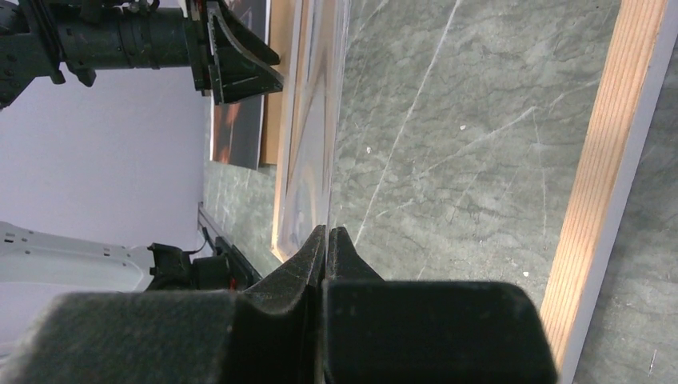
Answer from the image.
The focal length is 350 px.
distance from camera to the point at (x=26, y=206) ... 26.4 in.
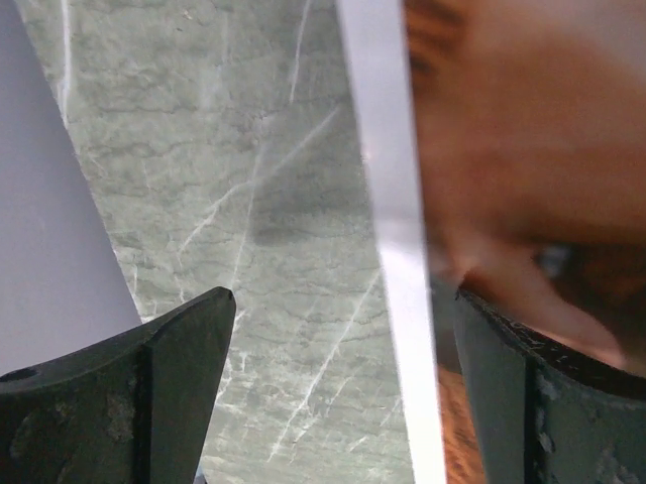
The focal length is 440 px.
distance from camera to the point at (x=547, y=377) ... 2.9 in.
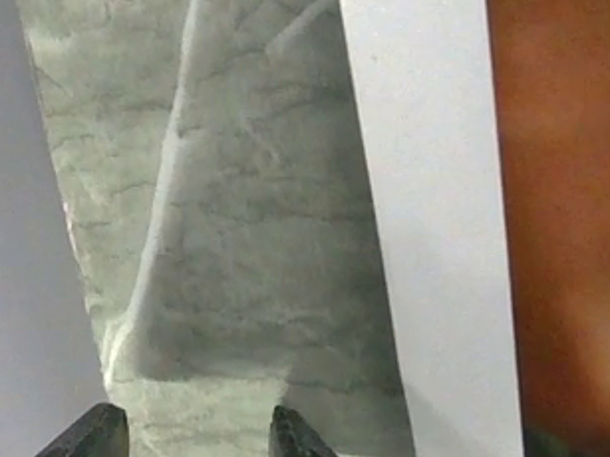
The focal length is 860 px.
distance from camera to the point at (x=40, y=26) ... 5.1 in.
